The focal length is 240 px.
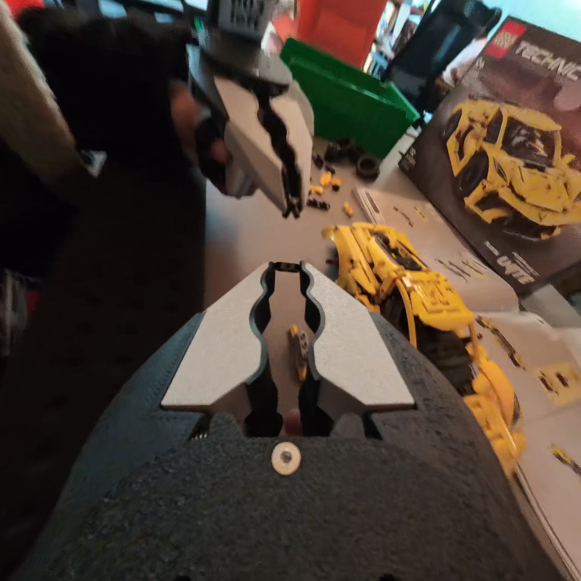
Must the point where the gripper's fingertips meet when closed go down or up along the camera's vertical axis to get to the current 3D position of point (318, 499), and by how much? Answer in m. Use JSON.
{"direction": "down", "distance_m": 0.053}

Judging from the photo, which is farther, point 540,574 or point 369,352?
point 369,352

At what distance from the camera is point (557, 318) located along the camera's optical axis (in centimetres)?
40.9

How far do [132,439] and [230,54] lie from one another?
0.776ft

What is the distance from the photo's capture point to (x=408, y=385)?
6.8 centimetres

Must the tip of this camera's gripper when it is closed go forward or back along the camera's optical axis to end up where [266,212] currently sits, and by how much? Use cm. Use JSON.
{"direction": "forward", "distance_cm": 17.0}

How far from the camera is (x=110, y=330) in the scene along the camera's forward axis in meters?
0.16

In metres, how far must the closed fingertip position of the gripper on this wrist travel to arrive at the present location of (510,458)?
0.23

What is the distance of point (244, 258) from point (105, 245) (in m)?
0.12

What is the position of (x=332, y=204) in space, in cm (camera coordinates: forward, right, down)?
(39.1, 6.8, -13.9)

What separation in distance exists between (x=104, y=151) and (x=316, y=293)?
289mm

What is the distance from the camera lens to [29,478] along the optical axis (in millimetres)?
111

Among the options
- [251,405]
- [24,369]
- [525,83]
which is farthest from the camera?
[525,83]

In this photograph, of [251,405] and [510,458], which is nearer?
[251,405]

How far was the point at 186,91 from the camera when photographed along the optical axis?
0.21 m

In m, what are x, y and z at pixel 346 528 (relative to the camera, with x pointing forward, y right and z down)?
(0.041, 0.009, 0.040)

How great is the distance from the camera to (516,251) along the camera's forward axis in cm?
40.5

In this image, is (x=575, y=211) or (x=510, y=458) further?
(x=575, y=211)

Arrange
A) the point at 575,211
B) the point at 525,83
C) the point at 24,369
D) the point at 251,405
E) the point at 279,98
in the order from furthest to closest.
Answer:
the point at 525,83 → the point at 575,211 → the point at 279,98 → the point at 24,369 → the point at 251,405

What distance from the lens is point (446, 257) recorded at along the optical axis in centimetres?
38.9

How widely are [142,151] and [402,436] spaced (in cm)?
32.2

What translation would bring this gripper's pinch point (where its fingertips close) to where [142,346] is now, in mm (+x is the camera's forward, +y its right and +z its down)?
(9, -97, 52)

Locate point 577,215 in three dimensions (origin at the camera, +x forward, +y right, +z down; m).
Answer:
(0.345, 0.406, -0.106)

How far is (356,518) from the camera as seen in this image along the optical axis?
0.137 feet

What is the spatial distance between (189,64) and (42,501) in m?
0.25

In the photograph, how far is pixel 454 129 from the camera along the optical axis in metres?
0.47

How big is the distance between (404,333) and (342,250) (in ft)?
0.34
